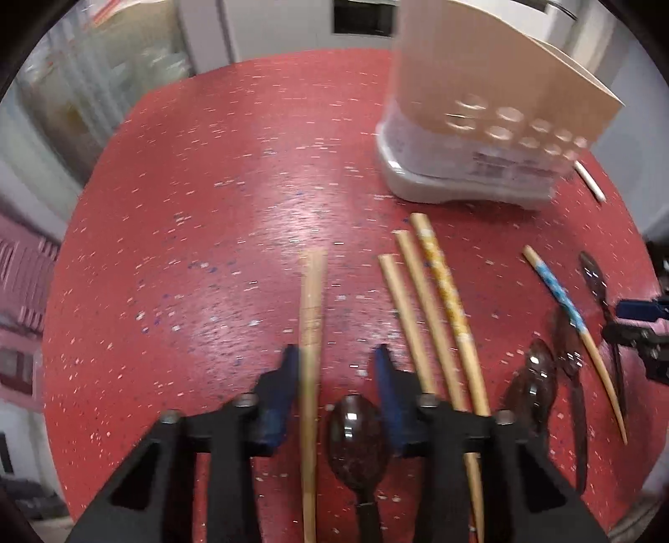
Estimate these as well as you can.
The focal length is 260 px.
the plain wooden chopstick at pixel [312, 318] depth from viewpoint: 135 mm.
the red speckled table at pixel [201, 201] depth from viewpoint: 165 mm.
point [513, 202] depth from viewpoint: 154 mm.
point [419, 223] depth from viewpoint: 149 mm.
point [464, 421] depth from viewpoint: 69 mm.
